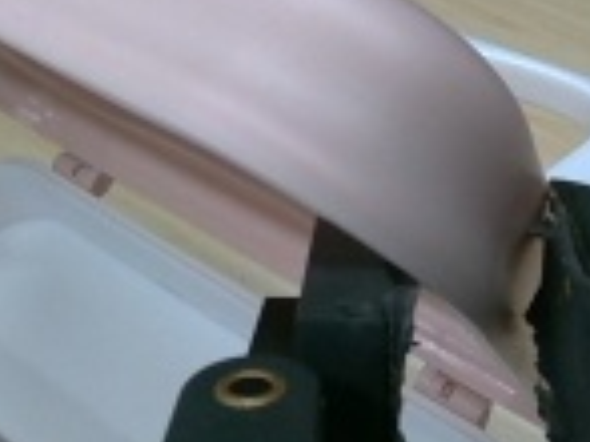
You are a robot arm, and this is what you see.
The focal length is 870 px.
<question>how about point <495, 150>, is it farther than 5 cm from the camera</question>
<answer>Yes.</answer>
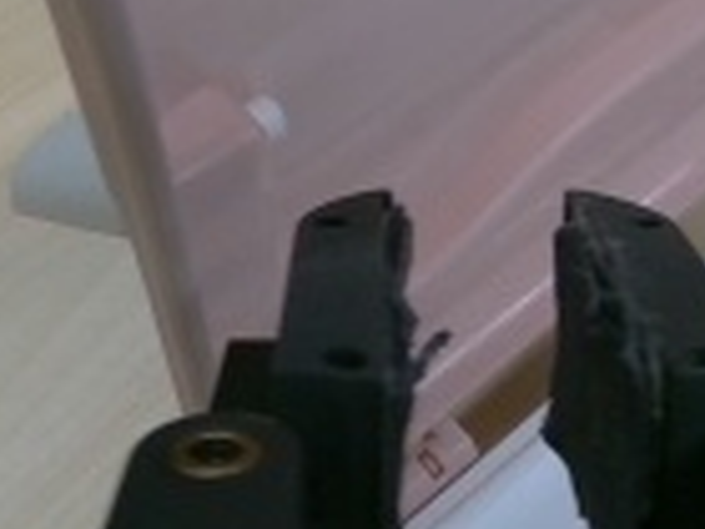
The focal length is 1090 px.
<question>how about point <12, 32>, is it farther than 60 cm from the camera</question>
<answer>No.</answer>
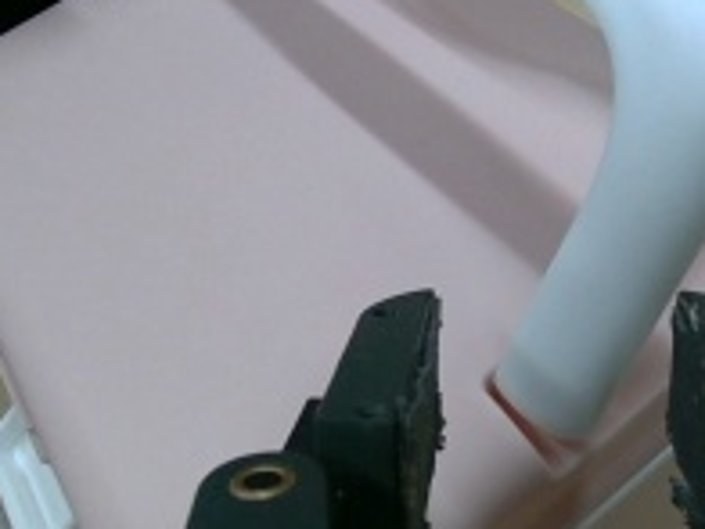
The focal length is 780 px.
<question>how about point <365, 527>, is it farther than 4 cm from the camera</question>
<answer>Yes.</answer>
